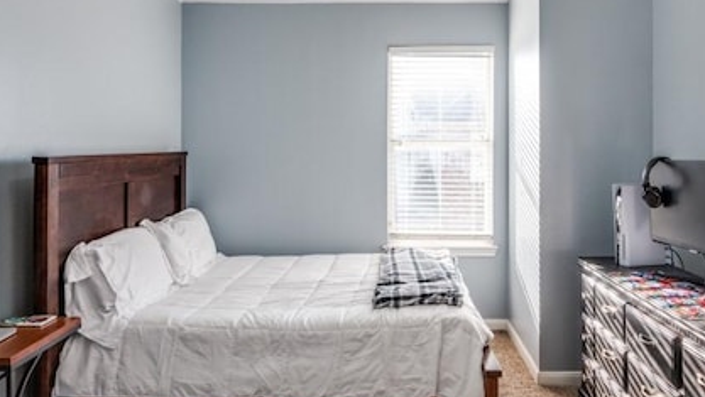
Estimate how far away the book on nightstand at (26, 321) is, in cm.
231.6
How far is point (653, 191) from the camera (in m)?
2.72
